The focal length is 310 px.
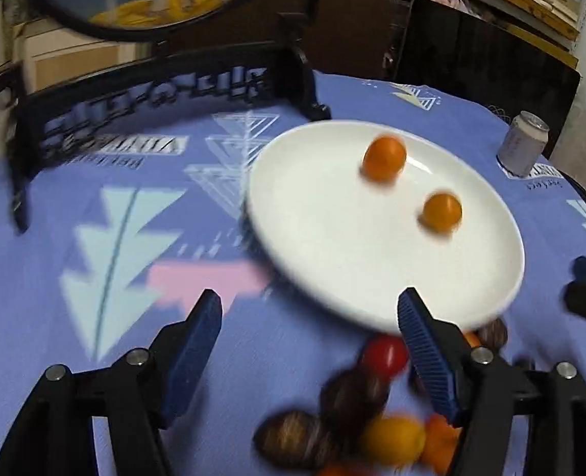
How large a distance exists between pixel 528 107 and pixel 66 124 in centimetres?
150.5

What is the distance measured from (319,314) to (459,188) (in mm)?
220

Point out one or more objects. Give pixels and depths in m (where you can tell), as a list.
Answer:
- blue patterned tablecloth (35,289)
- red fruit (385,356): 0.171 m
- white plate (316,238): 0.251 m

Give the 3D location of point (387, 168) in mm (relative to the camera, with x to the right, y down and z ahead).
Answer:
(93, -68, 293)

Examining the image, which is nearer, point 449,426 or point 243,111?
point 449,426

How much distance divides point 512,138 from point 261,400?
1.524 ft

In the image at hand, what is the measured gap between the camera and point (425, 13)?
764mm

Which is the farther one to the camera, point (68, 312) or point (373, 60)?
point (373, 60)

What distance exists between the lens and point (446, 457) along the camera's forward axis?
12.4cm

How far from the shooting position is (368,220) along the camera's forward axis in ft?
0.902

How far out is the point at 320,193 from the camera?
11.34 inches

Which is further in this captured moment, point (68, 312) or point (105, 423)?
point (68, 312)

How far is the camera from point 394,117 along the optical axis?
437 mm

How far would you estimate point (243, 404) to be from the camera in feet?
0.542

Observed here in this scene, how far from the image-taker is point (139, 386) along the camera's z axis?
0.068 m

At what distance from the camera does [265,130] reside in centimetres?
36.4

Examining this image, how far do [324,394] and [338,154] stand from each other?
24.2 centimetres

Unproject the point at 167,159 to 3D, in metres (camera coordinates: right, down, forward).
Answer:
(-0.132, -0.079, 0.302)
